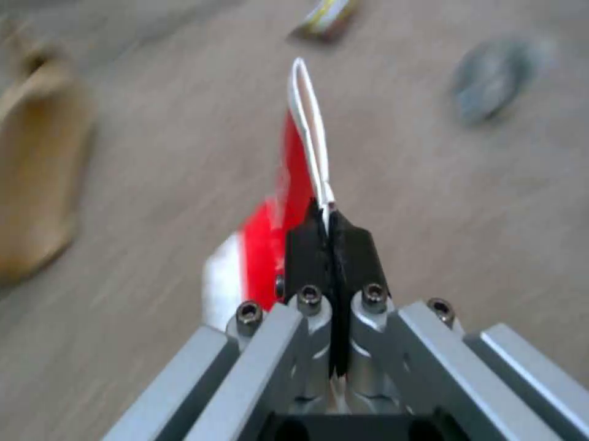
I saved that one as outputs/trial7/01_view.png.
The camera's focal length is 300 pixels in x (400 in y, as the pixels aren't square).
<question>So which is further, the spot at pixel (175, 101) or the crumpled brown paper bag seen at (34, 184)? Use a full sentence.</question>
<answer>Between the spot at pixel (175, 101) and the crumpled brown paper bag seen at (34, 184), the one lying at greater depth is the spot at pixel (175, 101).</answer>
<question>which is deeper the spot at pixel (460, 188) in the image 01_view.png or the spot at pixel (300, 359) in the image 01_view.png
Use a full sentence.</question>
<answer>As for the spot at pixel (460, 188) in the image 01_view.png and the spot at pixel (300, 359) in the image 01_view.png, the farther away is the spot at pixel (460, 188) in the image 01_view.png.</answer>
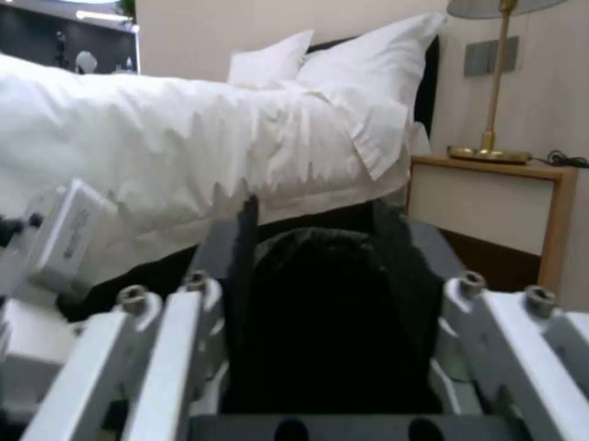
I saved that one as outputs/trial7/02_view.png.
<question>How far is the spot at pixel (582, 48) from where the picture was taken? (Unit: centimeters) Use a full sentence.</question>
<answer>From the lens, the spot at pixel (582, 48) is about 95.6 cm away.</answer>
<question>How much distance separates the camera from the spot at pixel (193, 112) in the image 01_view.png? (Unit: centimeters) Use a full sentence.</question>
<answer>Relative to the camera, the spot at pixel (193, 112) in the image 01_view.png sits at a depth of 34.0 cm.</answer>
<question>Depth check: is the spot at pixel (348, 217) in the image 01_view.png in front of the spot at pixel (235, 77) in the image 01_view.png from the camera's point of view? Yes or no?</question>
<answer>Yes</answer>
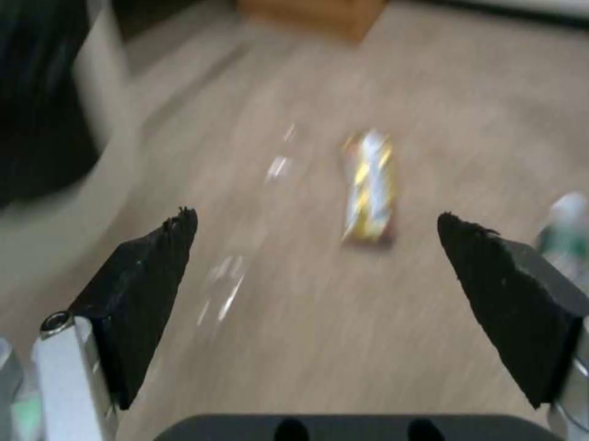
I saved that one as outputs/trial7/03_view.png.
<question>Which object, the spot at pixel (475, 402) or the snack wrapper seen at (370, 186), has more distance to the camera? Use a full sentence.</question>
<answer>Depth comparison of the spot at pixel (475, 402) and the snack wrapper seen at (370, 186): the farther is the snack wrapper seen at (370, 186).</answer>
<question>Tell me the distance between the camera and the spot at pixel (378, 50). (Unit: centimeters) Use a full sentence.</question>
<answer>The camera depth at the spot at pixel (378, 50) is 76.9 cm.</answer>
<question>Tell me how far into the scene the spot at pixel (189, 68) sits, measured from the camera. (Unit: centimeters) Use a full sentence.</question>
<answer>The z-distance from the camera to the spot at pixel (189, 68) is 71.5 cm.</answer>
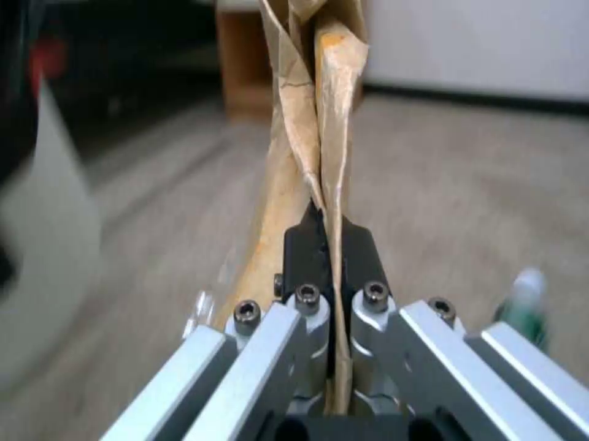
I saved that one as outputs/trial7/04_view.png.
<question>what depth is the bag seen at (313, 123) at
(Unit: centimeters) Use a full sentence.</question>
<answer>The depth of the bag seen at (313, 123) is 14.6 cm.</answer>
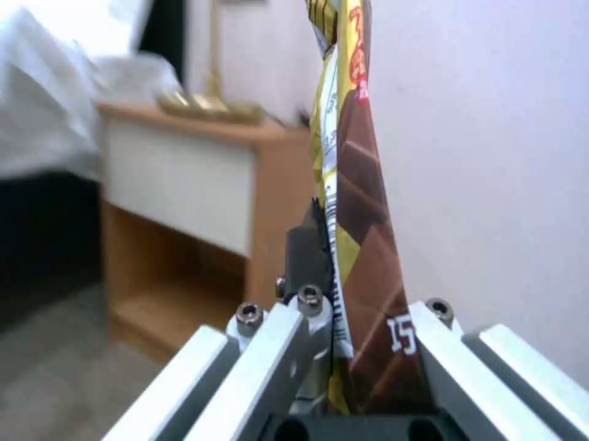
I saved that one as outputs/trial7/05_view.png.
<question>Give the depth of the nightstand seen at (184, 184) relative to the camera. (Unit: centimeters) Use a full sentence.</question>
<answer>The depth of the nightstand seen at (184, 184) is 55.9 cm.</answer>
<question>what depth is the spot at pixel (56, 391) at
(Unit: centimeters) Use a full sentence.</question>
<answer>The camera sees the spot at pixel (56, 391) at a depth of 60.8 cm.</answer>
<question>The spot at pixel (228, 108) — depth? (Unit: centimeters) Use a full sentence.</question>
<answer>The camera depth at the spot at pixel (228, 108) is 59.5 cm.</answer>
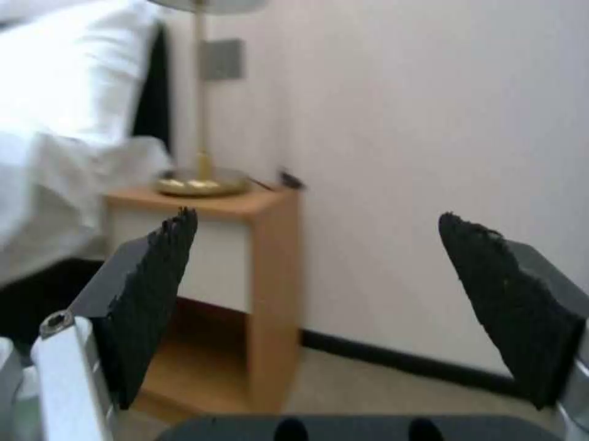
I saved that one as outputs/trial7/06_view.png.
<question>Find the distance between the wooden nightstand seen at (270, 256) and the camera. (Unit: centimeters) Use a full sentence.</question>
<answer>By my estimate, the wooden nightstand seen at (270, 256) is 68.6 cm from the camera.</answer>
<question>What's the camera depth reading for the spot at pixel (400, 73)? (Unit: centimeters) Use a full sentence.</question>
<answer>Measured from the camera, the spot at pixel (400, 73) is 82.4 cm away.</answer>
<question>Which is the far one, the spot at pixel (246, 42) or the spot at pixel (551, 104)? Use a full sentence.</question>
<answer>From the camera's viewpoint, the farther of the spot at pixel (246, 42) and the spot at pixel (551, 104) is the spot at pixel (246, 42).</answer>
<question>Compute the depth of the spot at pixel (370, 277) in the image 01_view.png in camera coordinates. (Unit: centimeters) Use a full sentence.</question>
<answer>The distance between the lens and the spot at pixel (370, 277) in the image 01_view.png is 10.2 cm.</answer>
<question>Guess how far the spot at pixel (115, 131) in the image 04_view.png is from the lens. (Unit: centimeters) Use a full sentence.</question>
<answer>From where the picture was taken, the spot at pixel (115, 131) in the image 04_view.png is about 106.3 cm away.</answer>
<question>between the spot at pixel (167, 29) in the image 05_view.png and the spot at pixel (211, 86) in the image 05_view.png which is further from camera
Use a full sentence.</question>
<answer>As for the spot at pixel (167, 29) in the image 05_view.png and the spot at pixel (211, 86) in the image 05_view.png, the farther away is the spot at pixel (167, 29) in the image 05_view.png.</answer>
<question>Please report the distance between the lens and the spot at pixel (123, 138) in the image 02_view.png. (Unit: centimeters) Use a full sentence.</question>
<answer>Along the camera's viewing axis, the spot at pixel (123, 138) in the image 02_view.png is 45.0 cm out.</answer>
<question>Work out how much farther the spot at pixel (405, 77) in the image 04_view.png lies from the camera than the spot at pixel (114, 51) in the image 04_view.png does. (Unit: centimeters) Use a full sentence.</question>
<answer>Along the optical axis, the spot at pixel (405, 77) in the image 04_view.png lies beyond the spot at pixel (114, 51) in the image 04_view.png by 33.1 cm.</answer>
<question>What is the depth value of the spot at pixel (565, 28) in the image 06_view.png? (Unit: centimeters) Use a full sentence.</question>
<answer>The spot at pixel (565, 28) in the image 06_view.png sits 69.6 cm from the camera.</answer>
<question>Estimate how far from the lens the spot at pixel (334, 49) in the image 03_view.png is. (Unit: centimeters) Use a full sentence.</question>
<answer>The spot at pixel (334, 49) in the image 03_view.png sits 76.9 cm from the camera.</answer>
